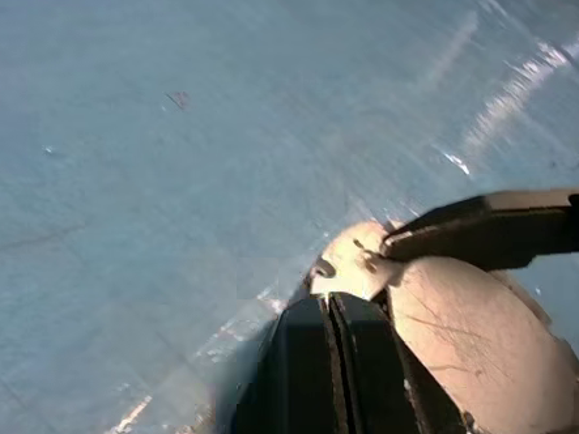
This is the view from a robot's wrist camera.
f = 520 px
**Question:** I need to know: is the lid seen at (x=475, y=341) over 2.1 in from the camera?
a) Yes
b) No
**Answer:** a

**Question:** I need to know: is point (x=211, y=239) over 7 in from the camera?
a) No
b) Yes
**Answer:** a

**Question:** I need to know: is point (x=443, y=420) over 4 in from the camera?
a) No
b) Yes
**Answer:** a

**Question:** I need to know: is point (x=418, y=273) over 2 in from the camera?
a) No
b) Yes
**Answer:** b

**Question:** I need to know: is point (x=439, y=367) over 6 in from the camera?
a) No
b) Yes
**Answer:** a

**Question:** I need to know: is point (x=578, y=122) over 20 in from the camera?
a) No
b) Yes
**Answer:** a

